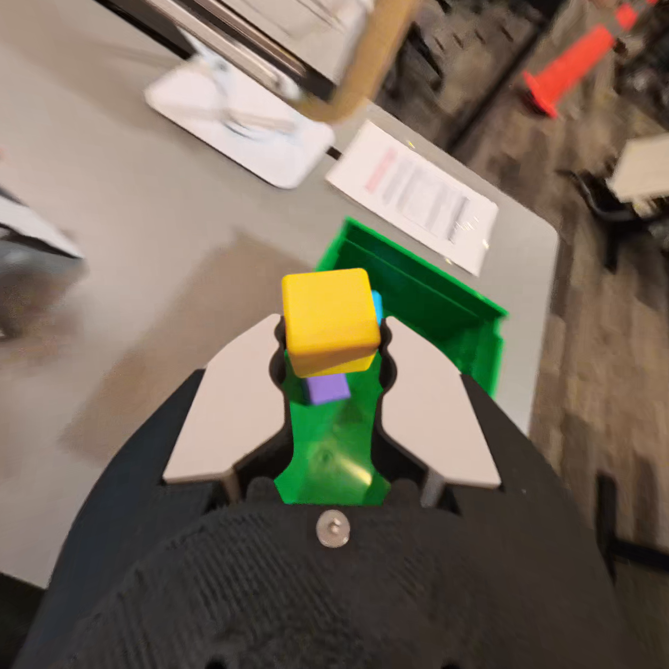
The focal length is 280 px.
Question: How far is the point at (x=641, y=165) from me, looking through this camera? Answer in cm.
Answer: 171.2 centimeters

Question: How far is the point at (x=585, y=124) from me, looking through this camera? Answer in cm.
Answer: 232.6 centimeters

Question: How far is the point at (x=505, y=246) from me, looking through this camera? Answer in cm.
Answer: 50.4 centimeters

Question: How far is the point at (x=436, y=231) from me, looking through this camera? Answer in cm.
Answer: 46.5 centimeters

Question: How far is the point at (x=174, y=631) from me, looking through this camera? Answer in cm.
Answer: 3.9 centimeters

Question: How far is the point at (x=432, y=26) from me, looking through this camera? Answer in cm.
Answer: 209.5 centimeters

